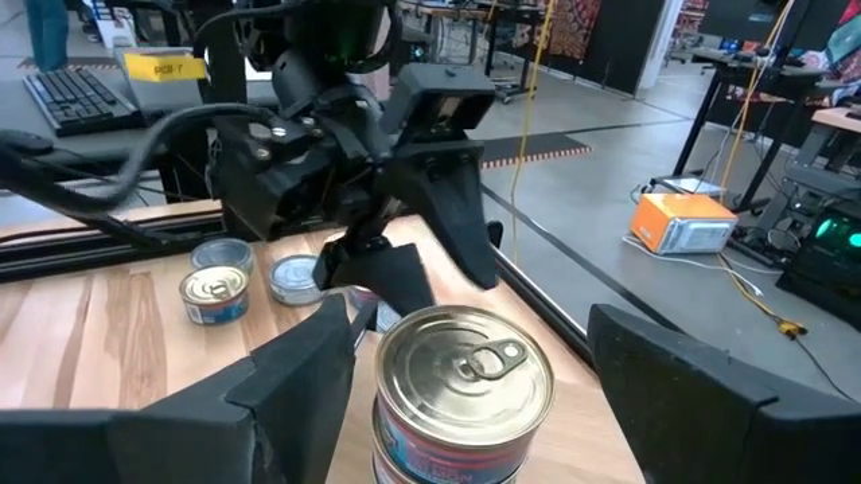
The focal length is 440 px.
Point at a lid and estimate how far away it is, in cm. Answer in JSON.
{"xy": [464, 377], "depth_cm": 18.8}
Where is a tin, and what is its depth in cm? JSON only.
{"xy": [213, 288], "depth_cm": 57.5}
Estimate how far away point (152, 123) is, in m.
0.89
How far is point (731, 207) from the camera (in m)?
2.92
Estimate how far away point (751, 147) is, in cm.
364.6
